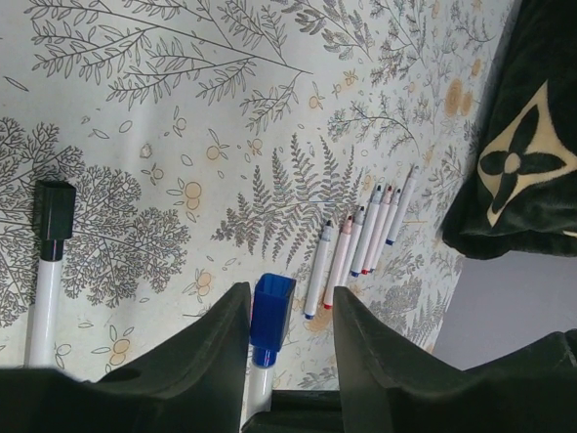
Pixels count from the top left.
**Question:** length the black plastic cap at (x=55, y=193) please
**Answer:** 3.5 centimetres

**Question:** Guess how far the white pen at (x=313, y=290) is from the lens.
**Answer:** 36.0 centimetres

